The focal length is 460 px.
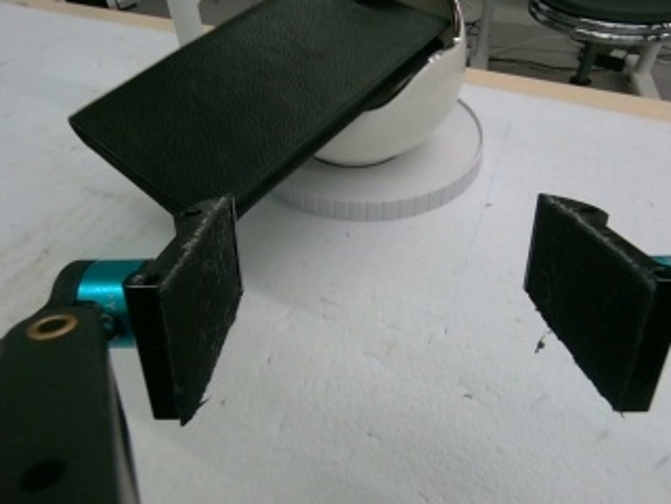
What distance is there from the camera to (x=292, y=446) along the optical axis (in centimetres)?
19.0

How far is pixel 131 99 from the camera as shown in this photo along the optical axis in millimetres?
215

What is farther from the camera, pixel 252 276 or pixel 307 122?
pixel 252 276

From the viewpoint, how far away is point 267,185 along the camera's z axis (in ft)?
0.634

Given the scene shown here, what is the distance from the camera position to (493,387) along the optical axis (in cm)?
20.5

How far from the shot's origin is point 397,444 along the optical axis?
189mm

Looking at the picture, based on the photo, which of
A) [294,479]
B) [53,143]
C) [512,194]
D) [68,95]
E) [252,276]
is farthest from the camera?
[68,95]

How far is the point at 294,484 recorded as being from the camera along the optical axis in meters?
0.180

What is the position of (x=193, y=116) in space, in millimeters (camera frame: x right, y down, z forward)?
(-65, -62, 210)

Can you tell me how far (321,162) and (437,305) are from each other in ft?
0.414

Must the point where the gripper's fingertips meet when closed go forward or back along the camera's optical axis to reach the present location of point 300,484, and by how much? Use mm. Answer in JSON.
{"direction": "forward", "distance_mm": 68}

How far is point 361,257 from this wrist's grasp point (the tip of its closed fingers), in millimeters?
150

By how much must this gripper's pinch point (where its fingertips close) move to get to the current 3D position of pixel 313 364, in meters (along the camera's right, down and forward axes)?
(-0.022, 0.047, 0.104)

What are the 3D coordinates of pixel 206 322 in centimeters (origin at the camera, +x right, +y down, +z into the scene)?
(-2.4, 1.3, 8.7)

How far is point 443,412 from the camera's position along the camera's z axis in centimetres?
19.8

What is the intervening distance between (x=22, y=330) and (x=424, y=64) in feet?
0.714

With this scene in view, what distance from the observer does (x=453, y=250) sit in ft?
0.864

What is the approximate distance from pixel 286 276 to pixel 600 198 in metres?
0.209

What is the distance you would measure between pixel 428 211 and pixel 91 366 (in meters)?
0.246

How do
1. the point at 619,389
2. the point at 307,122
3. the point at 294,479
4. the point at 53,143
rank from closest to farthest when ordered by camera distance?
1. the point at 619,389
2. the point at 294,479
3. the point at 307,122
4. the point at 53,143

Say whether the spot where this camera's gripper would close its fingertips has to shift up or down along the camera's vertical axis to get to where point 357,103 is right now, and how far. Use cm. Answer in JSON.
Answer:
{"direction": "up", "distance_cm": 7.7}

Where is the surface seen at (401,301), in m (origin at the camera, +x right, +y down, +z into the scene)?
(0.035, 0.026, 0.240)

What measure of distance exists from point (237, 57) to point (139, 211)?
12.3 centimetres

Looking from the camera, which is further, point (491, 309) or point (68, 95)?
point (68, 95)

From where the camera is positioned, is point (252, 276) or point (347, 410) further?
point (252, 276)

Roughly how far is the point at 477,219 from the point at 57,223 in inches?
10.36

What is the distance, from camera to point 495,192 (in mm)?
298
